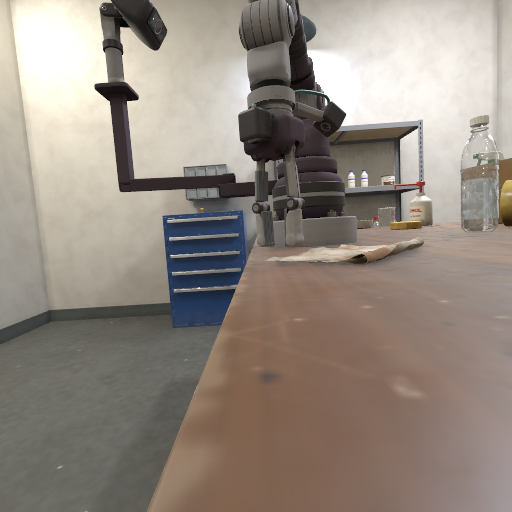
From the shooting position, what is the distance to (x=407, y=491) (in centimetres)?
4.1

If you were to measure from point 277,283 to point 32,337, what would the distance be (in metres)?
3.205

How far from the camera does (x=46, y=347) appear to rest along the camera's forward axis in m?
2.375

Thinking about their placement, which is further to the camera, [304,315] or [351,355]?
[304,315]

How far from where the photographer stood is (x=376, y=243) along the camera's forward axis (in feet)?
1.574

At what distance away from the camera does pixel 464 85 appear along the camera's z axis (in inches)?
113.01

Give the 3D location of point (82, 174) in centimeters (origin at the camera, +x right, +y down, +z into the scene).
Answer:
(-170.1, -79.9, 300.0)

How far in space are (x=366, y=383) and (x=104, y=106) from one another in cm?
354.4

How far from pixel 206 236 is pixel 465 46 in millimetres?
2967

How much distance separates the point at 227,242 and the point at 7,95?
2418 mm

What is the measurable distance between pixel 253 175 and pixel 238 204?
0.315 m

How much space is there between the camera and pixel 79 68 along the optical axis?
114.52 inches

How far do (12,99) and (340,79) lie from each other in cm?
304.8

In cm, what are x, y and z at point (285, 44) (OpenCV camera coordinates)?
(2.7, -19.2, 27.7)

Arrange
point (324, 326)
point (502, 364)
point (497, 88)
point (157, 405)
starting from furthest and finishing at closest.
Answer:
point (497, 88), point (157, 405), point (324, 326), point (502, 364)

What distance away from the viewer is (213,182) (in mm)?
589

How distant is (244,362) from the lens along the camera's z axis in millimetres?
84

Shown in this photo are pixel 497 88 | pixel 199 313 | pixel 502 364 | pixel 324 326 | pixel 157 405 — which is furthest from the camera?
pixel 497 88

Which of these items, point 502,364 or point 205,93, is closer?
point 502,364

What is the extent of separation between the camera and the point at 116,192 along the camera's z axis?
301.1cm

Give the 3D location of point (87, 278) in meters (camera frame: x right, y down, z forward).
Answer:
(-1.704, 0.228, 3.095)

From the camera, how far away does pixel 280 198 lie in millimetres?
541

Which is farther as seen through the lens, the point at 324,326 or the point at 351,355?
the point at 324,326
